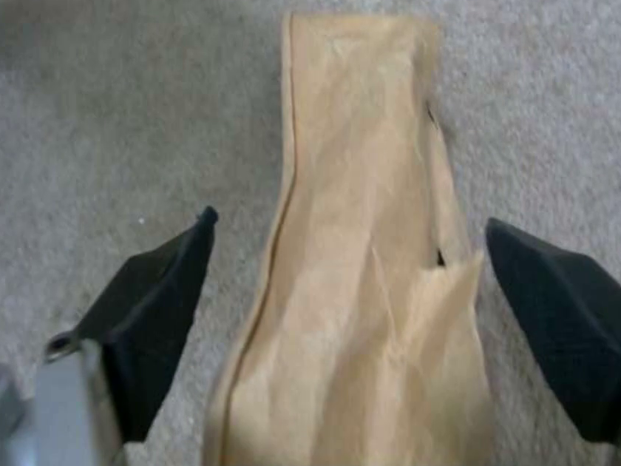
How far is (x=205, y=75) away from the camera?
0.23 metres

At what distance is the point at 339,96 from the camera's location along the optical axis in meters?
0.14

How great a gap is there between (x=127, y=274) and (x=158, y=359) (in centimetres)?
2.0

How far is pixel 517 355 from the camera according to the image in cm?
15.0

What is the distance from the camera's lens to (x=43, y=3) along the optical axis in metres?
0.28

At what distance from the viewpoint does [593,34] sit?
0.20 m

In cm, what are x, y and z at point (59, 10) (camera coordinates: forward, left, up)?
(27.5, 18.6, 12.4)

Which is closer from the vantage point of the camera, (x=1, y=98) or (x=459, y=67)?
(x=459, y=67)

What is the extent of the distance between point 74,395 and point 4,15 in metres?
0.32

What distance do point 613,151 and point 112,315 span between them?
0.723 feet

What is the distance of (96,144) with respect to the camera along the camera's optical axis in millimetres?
218

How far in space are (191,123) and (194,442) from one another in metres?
0.14

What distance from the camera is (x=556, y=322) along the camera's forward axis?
86 millimetres

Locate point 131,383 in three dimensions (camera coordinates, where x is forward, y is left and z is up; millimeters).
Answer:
(79, 39, -25)

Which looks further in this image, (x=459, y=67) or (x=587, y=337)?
(x=459, y=67)

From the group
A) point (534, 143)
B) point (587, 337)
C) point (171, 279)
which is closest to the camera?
point (587, 337)

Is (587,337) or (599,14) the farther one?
(599,14)

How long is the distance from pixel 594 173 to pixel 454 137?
67 mm

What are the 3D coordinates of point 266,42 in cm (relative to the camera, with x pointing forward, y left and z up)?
(23.4, 2.8, 9.2)

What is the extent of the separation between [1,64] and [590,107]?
14.66 inches

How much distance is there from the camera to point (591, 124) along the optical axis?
180 millimetres

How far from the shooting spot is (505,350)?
151 mm

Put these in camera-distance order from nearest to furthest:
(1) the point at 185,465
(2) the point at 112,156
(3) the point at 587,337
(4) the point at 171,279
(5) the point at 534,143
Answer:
(3) the point at 587,337, (4) the point at 171,279, (1) the point at 185,465, (5) the point at 534,143, (2) the point at 112,156
